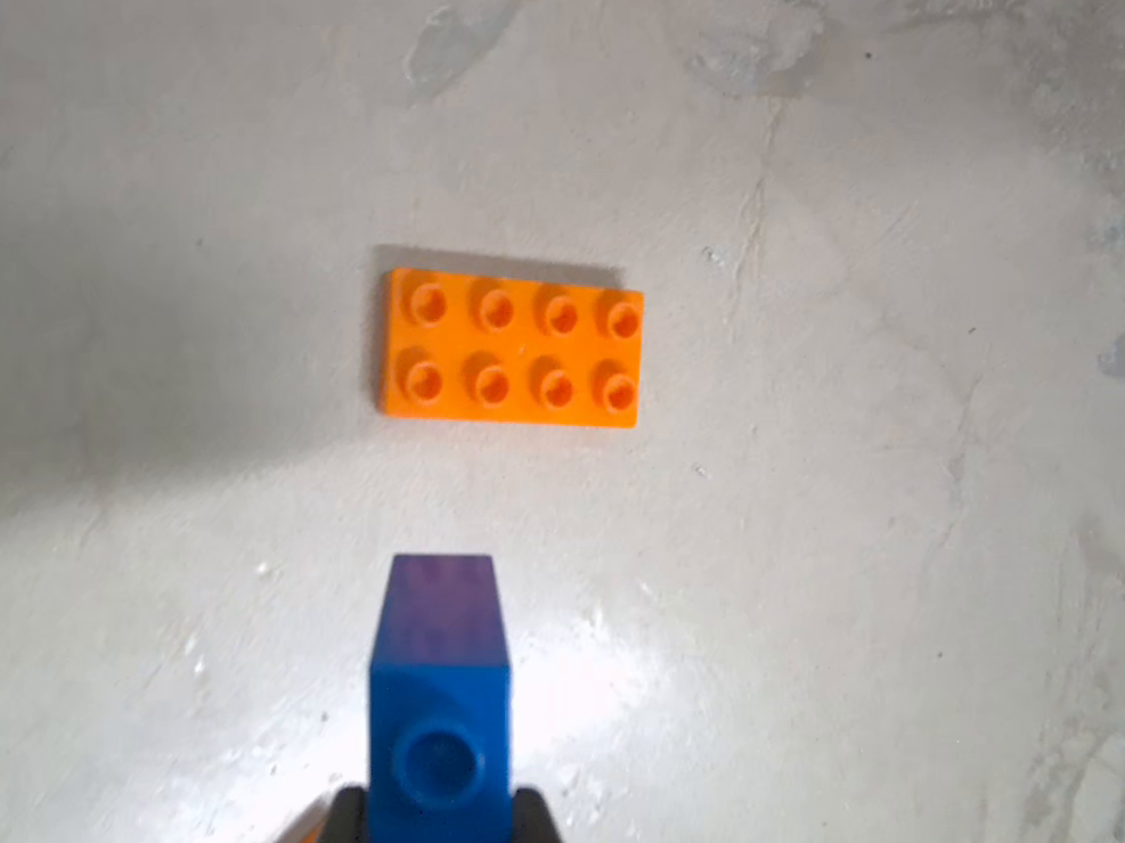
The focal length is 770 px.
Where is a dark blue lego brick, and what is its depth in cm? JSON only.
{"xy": [440, 739], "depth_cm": 8.8}
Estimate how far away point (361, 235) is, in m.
0.17
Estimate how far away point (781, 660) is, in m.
0.21
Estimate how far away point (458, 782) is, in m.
0.09
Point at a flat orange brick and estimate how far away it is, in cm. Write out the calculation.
Location: (514, 350)
Edges: (384, 341), (641, 359)
Span in pixels = √((641 − 384)² + (359 − 341)²) = 258 px
Actual span ≈ 6.3 cm
Distance from the camera = focal length × actual span ÷ span in pixels = 770 × 6.3 ÷ 258 = 18.8 cm
